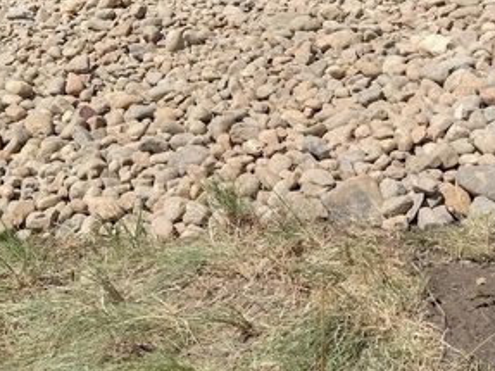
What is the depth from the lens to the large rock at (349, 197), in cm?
316.5
